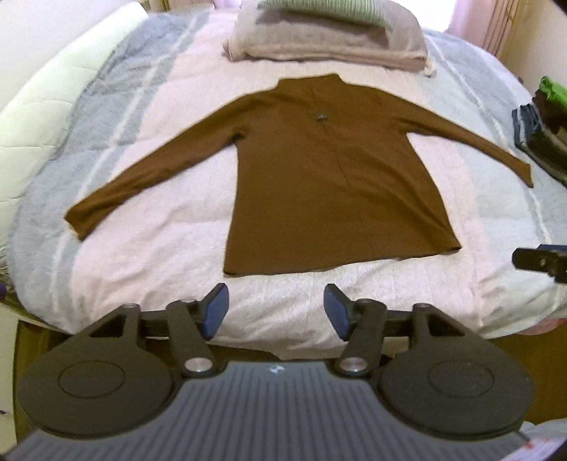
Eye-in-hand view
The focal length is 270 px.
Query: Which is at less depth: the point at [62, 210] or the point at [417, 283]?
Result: the point at [417, 283]
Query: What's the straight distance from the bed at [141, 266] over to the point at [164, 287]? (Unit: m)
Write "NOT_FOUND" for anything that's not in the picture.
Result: 0.068 meters
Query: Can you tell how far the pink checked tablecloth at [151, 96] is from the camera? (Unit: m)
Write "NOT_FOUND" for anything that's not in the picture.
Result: NOT_FOUND
